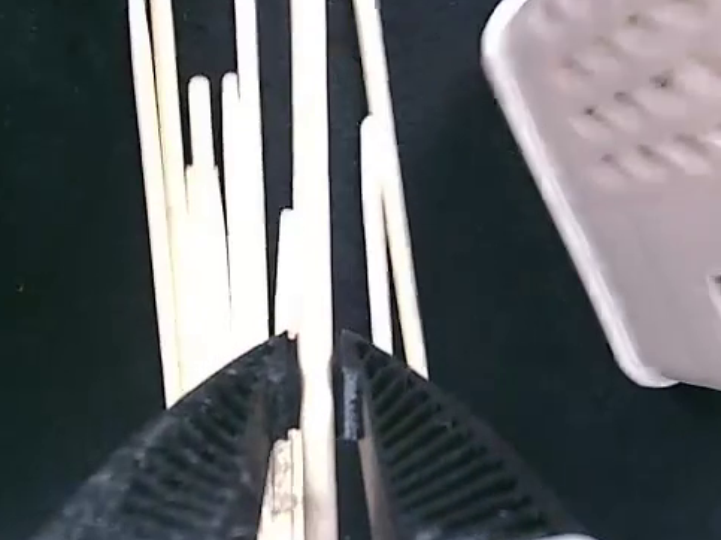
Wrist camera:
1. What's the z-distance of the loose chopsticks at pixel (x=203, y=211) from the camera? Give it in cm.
Estimated at 20.3 centimetres.
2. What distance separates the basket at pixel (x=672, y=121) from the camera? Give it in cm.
The camera is 16.9 centimetres from the basket at pixel (x=672, y=121).
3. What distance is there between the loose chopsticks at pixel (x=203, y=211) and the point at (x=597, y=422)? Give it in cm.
~15.0 centimetres
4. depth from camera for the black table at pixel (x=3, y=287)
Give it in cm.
The camera is 19.2 centimetres from the black table at pixel (x=3, y=287).
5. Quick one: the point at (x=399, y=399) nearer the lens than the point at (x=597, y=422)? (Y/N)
Y.
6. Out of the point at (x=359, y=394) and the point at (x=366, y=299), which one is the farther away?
I'd go with the point at (x=366, y=299).
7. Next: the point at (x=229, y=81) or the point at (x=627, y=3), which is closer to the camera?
The point at (x=627, y=3) is the nearer one.
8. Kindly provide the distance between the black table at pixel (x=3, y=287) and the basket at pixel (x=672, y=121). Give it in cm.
18.5 centimetres or so.
